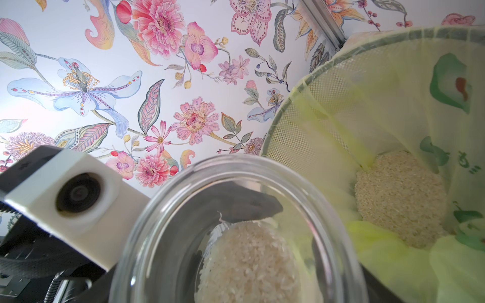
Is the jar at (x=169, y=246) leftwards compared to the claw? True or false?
True

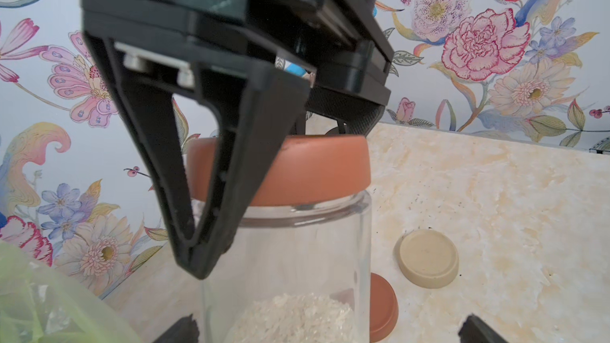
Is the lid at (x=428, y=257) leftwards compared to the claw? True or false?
False

